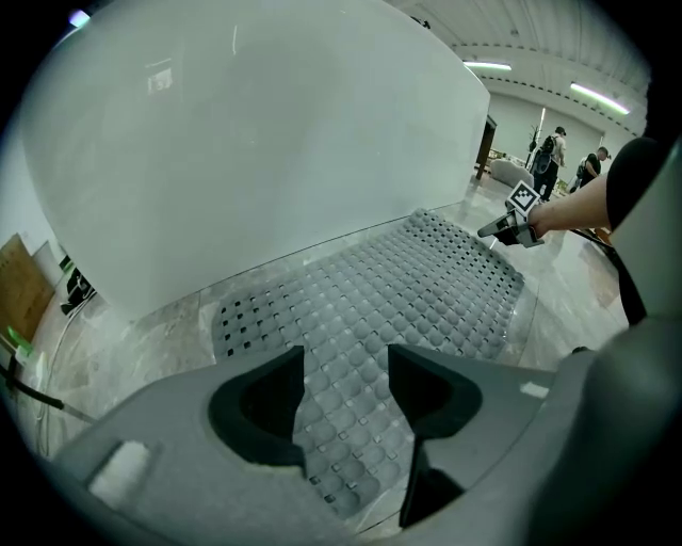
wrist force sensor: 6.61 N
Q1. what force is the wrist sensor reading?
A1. the wrist force sensor reads 6.61 N.

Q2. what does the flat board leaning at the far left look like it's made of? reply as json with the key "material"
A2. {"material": "wood"}

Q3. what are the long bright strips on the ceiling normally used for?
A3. lighting up the room

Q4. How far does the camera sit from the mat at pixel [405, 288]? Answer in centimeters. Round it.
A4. 28cm

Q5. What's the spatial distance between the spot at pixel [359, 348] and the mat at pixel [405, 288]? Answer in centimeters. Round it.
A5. 14cm

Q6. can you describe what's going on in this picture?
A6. a gripper is pointed down at a grey, bumpy mat with holes in it, lying on a shiny floor beside a big glossy white surface. on the right, someone's arm reaches in with another gripper that has a square black and white marker on it. a couple of people are in the background of a bright room with strip lights on the ceiling.

